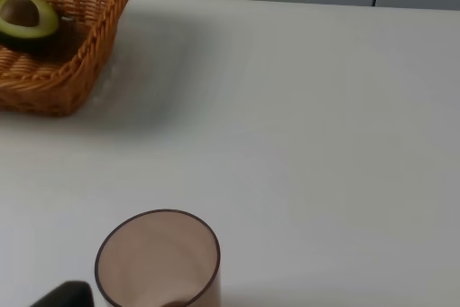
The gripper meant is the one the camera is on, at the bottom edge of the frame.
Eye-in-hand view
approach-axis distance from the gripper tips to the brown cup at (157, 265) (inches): 8.5
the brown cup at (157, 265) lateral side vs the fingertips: left
